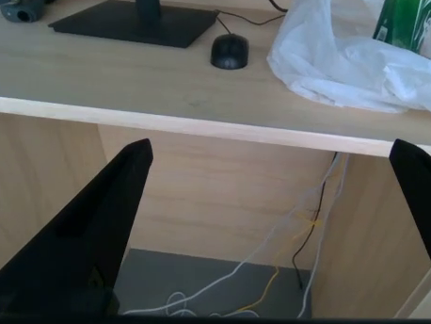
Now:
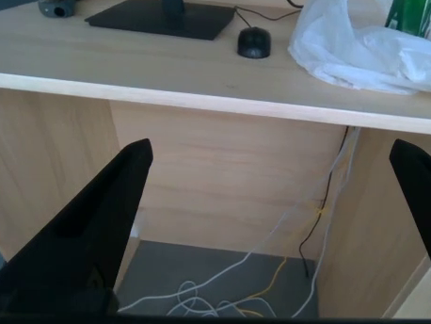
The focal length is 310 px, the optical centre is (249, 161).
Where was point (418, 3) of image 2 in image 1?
[409, 9]
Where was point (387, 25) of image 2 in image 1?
[376, 33]
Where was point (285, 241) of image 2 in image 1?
[278, 251]
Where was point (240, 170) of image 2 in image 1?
[229, 178]
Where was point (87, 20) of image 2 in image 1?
[51, 25]
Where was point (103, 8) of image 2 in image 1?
[72, 12]
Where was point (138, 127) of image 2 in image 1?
[123, 134]
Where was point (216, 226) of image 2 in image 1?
[207, 235]
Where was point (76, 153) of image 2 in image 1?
[54, 163]
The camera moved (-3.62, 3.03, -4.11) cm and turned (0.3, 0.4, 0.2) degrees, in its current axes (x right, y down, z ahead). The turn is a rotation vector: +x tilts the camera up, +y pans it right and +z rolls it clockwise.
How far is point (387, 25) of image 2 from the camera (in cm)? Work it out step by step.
In image 1: (376, 33)
Lens distortion: small
With the camera's turn undone = (376, 33) rotated by (-0.3, -0.4, -0.2) degrees = (373, 35)
Shift in x = 373 - 387 = -14 px
Pixels from centre = 373 - 249 = 124 px
Depth = (focal length * move right - pixels from centre * move ahead) / shift = (310 * (-3.62) - 124 * (-4.11)) / (-14) = (-1122.2 - (-509.64)) / (-14) = -612.56 / (-14) = 43.8 cm
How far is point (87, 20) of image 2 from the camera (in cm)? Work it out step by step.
In image 1: (51, 25)
Lens distortion: small
With the camera's turn undone = (51, 25) rotated by (-0.3, -0.4, -0.2) degrees = (48, 27)
Shift in x = 48 - 87 = -39 px
Pixels from centre = 48 - 249 = -201 px
Depth = (focal length * move right - pixels from centre * move ahead) / shift = (310 * (-3.62) - (-201) * (-4.11)) / (-39) = (-1122.2 - 826.11) / (-39) = -1948.31 / (-39) = 50.0 cm
